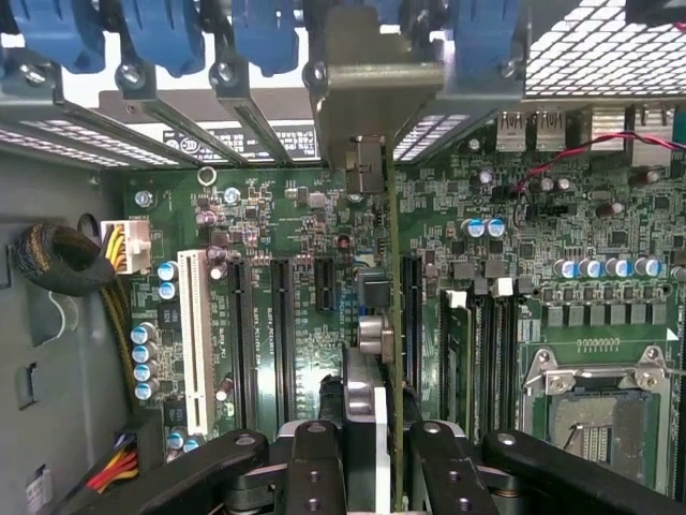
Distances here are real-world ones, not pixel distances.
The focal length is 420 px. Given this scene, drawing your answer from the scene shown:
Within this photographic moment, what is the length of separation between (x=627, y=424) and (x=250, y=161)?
0.227 m

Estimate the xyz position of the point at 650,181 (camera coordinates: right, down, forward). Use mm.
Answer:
(142, -37, 192)

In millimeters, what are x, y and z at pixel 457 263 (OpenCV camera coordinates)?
(55, 0, 202)

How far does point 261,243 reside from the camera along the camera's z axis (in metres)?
0.202

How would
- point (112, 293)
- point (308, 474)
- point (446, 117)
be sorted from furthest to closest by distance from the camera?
point (112, 293) > point (446, 117) > point (308, 474)

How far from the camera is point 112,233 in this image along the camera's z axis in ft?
0.577

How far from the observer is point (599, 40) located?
0.110 m

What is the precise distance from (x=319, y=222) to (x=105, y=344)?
0.374 ft

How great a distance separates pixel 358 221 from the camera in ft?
0.664

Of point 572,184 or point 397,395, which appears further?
point 572,184

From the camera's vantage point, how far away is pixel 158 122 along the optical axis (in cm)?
11.5

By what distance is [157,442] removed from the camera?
198mm

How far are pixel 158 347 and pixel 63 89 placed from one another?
0.461 ft

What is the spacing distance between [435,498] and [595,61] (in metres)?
0.131

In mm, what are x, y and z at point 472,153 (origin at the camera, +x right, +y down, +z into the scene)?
(61, -51, 199)

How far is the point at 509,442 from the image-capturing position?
97 mm

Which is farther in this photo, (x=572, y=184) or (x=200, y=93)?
(x=572, y=184)

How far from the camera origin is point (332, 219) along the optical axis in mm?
202

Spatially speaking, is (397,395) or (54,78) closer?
(54,78)

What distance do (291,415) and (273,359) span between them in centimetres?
3.0

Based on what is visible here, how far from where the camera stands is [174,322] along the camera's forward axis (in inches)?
7.88

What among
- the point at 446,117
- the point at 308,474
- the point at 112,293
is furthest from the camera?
the point at 112,293

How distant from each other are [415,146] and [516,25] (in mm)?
68
